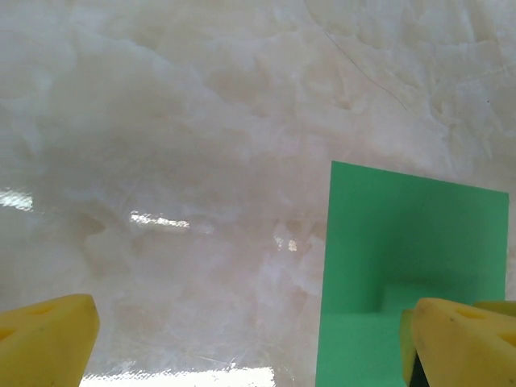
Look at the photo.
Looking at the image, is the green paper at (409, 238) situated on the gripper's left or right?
right
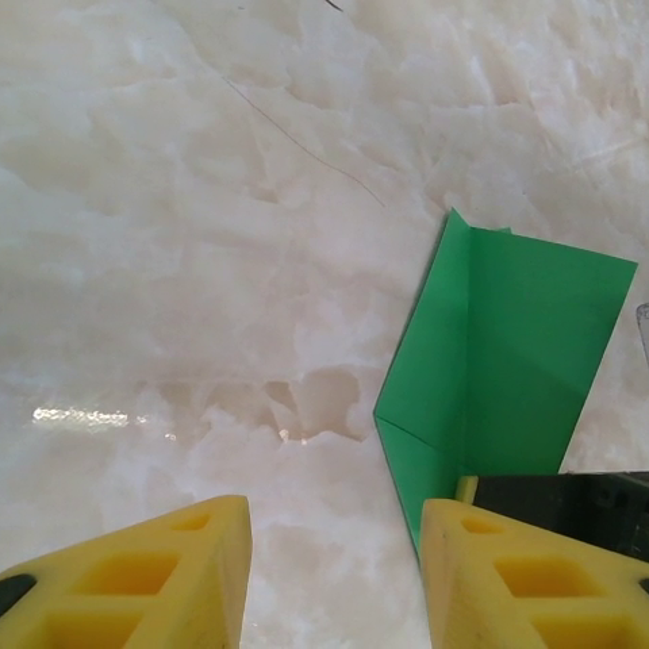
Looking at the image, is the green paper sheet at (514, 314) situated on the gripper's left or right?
right
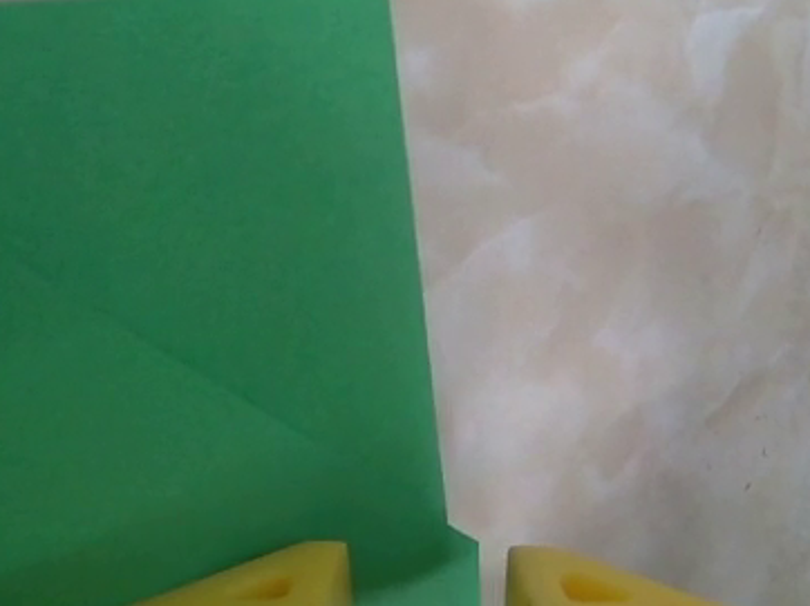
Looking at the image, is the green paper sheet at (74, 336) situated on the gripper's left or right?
left
